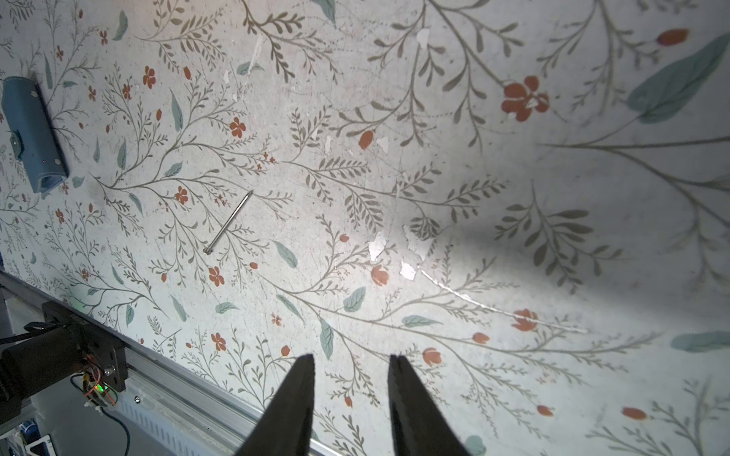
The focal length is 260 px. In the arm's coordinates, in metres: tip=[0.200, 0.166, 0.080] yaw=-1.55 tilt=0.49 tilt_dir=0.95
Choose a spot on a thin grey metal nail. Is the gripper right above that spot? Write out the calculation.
Thin grey metal nail: at (209, 249)
Where the gripper would land: (402, 288)
Gap right in the image ≈ -0.174 m
Gap up in the image ≈ 0.006 m
Image right, in the arm's axes = (cos(yaw), sin(yaw)) = (cos(-1.55), sin(-1.55)) = (0.021, -1.000)
Image up, in the arm's axes = (-sin(yaw), cos(yaw)) = (1.000, 0.021)
Move = gap right × image right + gap up × image up = -0.174 × (0.021, -1.000) + 0.006 × (1.000, 0.021) = (0.002, 0.174) m
Target = tip + move = (0.200, 0.166) + (0.002, 0.174) = (0.202, 0.340) m
Distance to move = √(0.002² + 0.174²) = 0.174 m
Lined up (within 0.02 m)? 0.174 ≥ 0.02, so no
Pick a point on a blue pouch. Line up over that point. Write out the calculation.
Blue pouch: at (54, 174)
Where the gripper would land: (402, 288)
Gap right in the image ≈ -0.398 m
Gap up in the image ≈ 0.065 m
Image right, in the arm's axes = (cos(yaw), sin(yaw)) = (cos(-1.55), sin(-1.55)) = (0.021, -1.000)
Image up, in the arm's axes = (-sin(yaw), cos(yaw)) = (1.000, 0.021)
Move = gap right × image right + gap up × image up = -0.398 × (0.021, -1.000) + 0.065 × (1.000, 0.021) = (0.057, 0.399) m
Target = tip + move = (0.200, 0.166) + (0.057, 0.399) = (0.257, 0.565) m
Distance to move = √(0.057² + 0.399²) = 0.403 m
Lined up already (within 0.02 m)? 0.403 ≥ 0.02, so no
